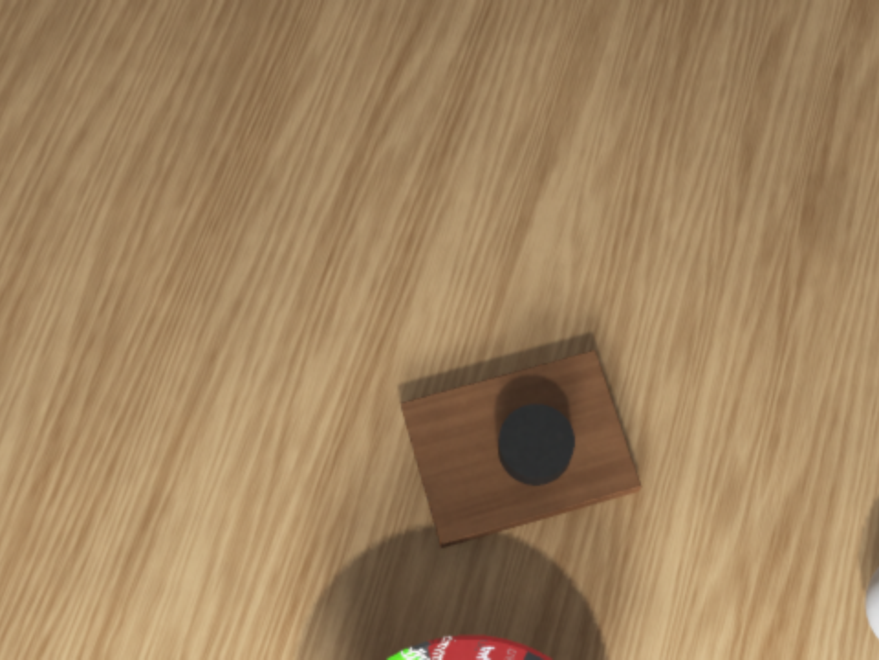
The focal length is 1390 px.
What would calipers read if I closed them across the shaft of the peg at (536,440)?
3.2 centimeters
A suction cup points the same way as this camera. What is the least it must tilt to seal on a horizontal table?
20°
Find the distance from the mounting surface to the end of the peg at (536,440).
1.3 centimeters
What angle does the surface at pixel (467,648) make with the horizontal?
60°
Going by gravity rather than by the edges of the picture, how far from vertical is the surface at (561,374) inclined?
90°
